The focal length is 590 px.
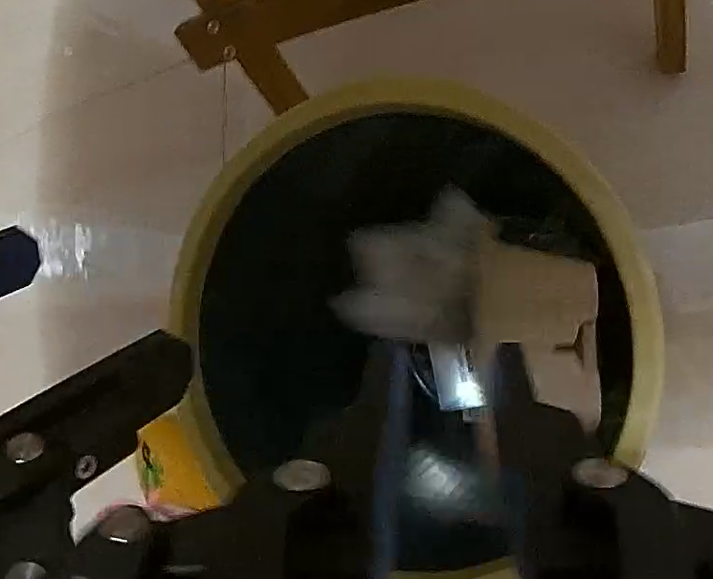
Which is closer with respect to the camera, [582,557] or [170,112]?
[582,557]

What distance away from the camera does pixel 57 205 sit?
2.427 ft

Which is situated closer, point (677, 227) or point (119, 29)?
point (677, 227)

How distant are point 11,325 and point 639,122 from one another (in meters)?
0.872

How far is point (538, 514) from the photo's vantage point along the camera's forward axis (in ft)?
0.254

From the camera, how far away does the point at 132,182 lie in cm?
67.2

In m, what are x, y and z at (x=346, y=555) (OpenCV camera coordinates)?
(-0.002, 0.037, 0.077)

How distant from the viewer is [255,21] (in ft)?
1.311

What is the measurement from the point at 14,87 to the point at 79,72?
0.188 meters

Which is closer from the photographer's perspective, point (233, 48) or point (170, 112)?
point (233, 48)

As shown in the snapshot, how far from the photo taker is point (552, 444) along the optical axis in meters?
0.090

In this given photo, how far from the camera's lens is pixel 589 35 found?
42.0 centimetres

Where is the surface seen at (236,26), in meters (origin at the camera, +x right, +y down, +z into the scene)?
(-0.096, -0.194, 0.407)

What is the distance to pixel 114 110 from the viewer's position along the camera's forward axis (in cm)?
68.9

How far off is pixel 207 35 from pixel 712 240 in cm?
42.0

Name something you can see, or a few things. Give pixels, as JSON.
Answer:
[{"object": "brown paper-pulp cup", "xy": [539, 300]}, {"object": "white crumpled tissue", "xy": [410, 276]}]

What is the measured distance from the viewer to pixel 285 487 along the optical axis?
0.278 feet

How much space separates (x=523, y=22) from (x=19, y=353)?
0.811 metres
